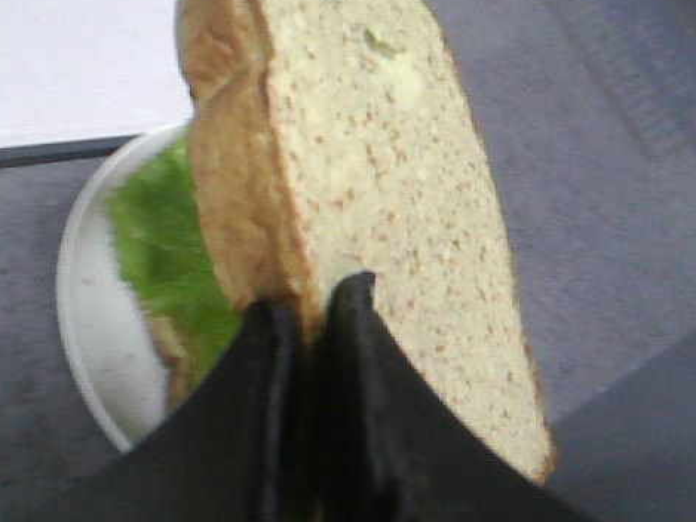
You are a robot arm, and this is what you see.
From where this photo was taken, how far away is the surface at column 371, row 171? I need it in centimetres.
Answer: ~13.6 centimeters
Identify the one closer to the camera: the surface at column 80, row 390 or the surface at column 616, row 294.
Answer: the surface at column 80, row 390
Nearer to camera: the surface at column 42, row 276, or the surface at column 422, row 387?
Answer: the surface at column 422, row 387
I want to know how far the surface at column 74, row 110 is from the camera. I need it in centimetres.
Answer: ~31.5 centimeters
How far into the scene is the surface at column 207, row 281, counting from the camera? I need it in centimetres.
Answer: ~27.3 centimeters
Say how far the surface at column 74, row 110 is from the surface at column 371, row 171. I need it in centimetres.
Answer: ~22.4 centimeters
